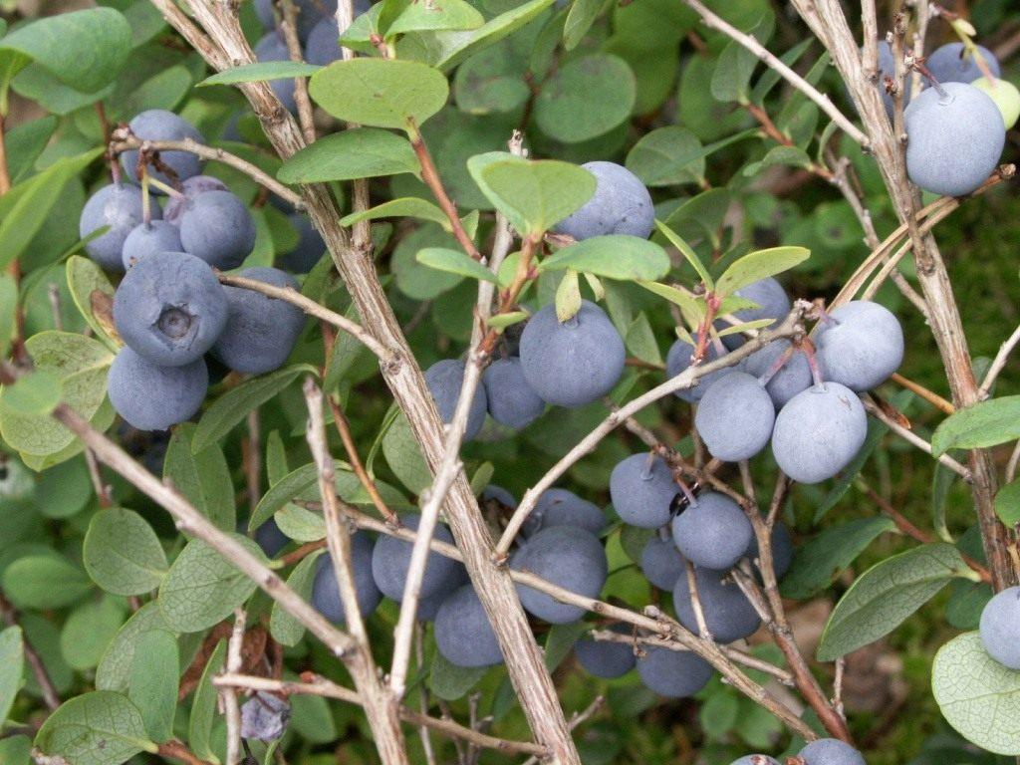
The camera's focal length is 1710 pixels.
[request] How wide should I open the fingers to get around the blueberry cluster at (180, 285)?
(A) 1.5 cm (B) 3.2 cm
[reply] (A)
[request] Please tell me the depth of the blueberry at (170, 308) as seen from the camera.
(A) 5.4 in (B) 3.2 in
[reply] (A)
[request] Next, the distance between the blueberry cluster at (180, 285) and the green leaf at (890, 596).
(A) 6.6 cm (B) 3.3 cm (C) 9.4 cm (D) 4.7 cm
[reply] (A)
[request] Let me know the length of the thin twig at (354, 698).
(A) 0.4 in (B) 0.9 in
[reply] (B)
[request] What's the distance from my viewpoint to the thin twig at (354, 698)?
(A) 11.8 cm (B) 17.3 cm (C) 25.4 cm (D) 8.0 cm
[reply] (A)
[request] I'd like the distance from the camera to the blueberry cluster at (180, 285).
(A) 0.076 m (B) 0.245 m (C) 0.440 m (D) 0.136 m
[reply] (D)
